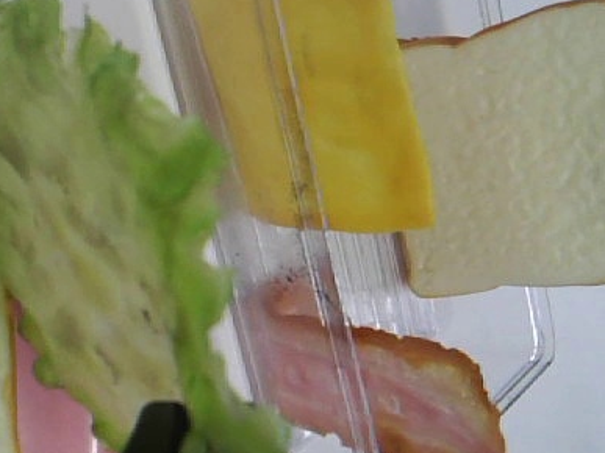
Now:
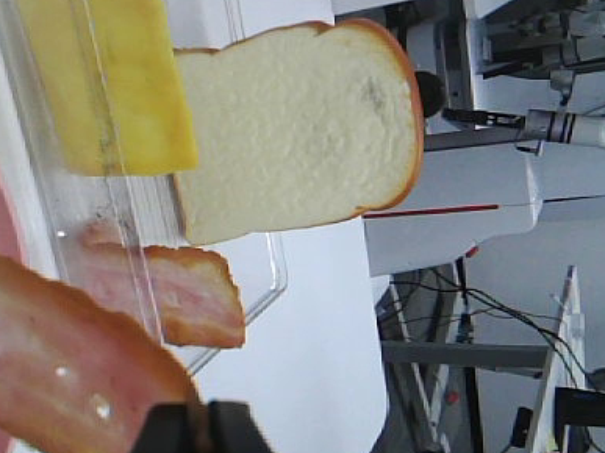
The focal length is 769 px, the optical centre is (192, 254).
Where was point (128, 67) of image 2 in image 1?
[333, 81]
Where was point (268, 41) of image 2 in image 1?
[540, 24]
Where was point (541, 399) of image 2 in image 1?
out of view
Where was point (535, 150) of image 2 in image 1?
out of view
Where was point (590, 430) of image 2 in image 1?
out of view
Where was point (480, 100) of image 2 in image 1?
out of view
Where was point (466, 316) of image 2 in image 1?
out of view
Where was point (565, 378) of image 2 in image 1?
out of view
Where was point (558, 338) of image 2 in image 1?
out of view
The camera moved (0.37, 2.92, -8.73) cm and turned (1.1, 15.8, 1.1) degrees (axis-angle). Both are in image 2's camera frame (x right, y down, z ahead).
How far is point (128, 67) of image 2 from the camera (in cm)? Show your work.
In image 1: (333, 81)
Lens distortion: small
With the camera's turn undone = (333, 81) rotated by (-1.1, -15.8, -1.1) degrees = (116, 98)
Shift in y = 98 − 67 = 31 px
Pixels from centre = 98 − 254 = -156 px
Depth = (focal length × move down − pixels from centre × move ahead) ÷ shift = (769 × 2.92 − (-156) × (-8.73)) ÷ 31 = (2245.48 − 1361.88) ÷ 31 = 883.6 ÷ 31 = 28.5 cm
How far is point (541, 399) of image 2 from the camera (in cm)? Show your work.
In image 1: out of view, so can't triangulate
Depth by eye ≈ 189.8 cm
